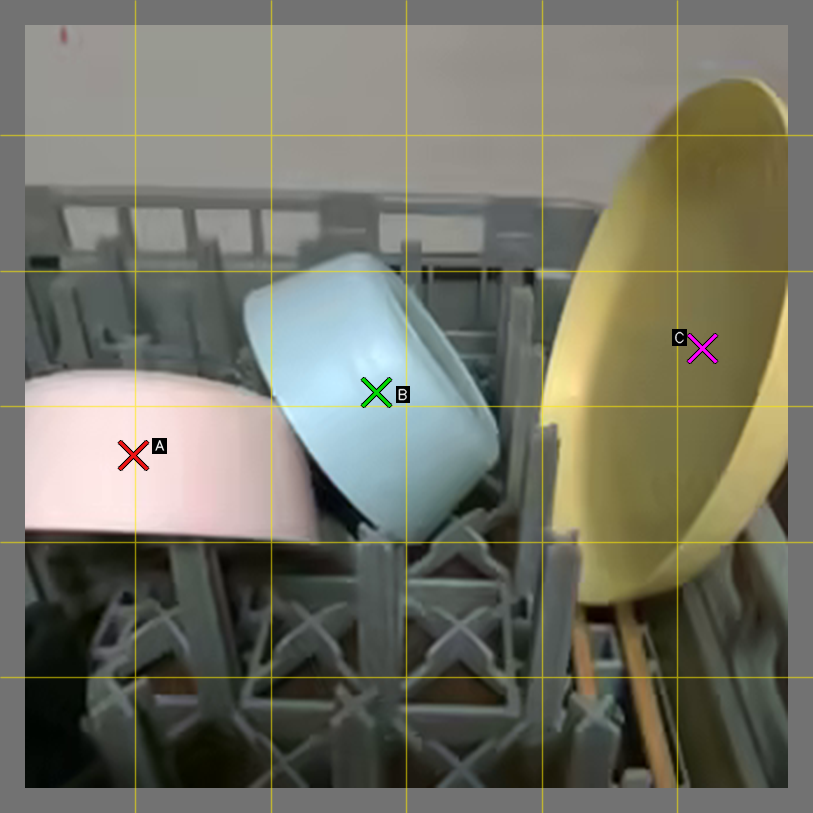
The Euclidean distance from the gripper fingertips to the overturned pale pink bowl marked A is 14 centimetres.
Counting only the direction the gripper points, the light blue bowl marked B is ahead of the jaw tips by 15 centimetres.
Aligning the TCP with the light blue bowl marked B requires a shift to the left.
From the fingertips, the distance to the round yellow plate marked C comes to 20 centimetres.
